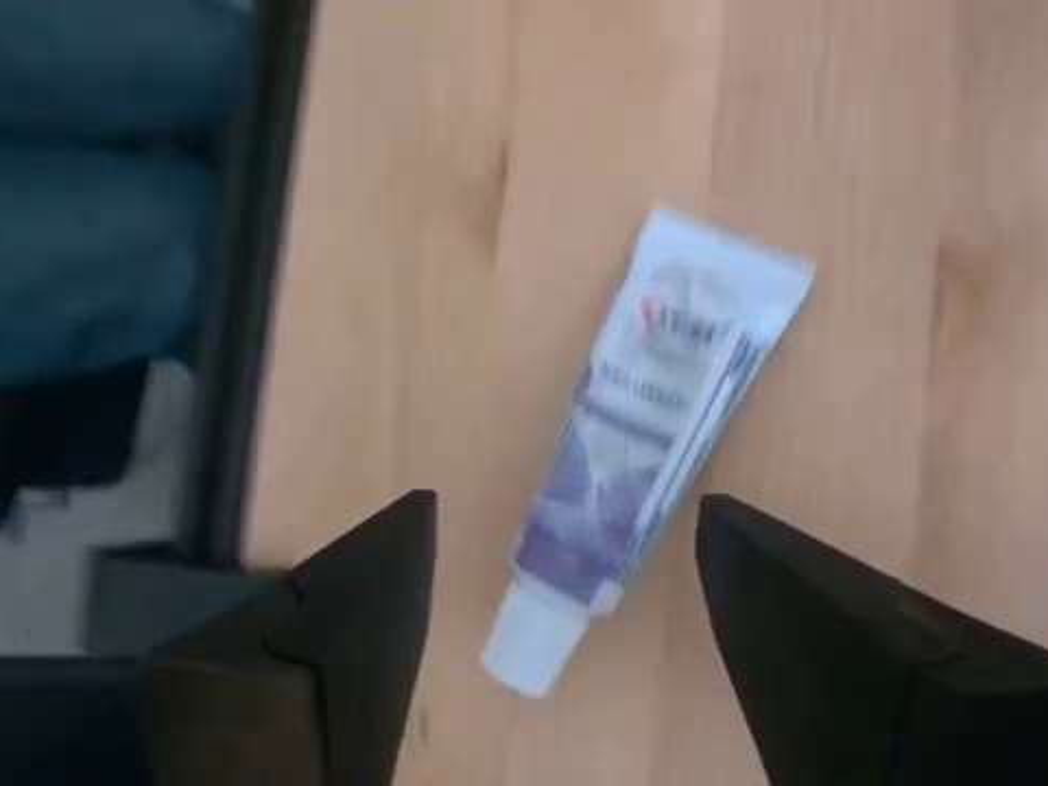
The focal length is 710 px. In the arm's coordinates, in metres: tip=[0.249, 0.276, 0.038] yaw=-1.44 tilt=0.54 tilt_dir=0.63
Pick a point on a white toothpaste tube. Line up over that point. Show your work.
White toothpaste tube: at (640, 446)
Where the gripper would land: (609, 507)
Error right in the picture ≈ 0.007 m
Error up in the picture ≈ 0.011 m
Picture right, in the arm's axes = (cos(yaw), sin(yaw)) = (cos(-1.44), sin(-1.44)) = (0.130, -0.991)
Picture up, in the arm's axes = (-sin(yaw), cos(yaw)) = (0.991, 0.130)
Move = error right × picture right + error up × picture up = 0.007 × (0.130, -0.991) + 0.011 × (0.991, 0.130) = (0.012, -0.006) m
Target = tip + move = (0.249, 0.276) + (0.012, -0.006) = (0.261, 0.270) m
Length of the move = √(0.012² + (-0.006)²) = 0.013 m
Lined up to begin with (within 0.02 m)? 0.013 < 0.02, so yes
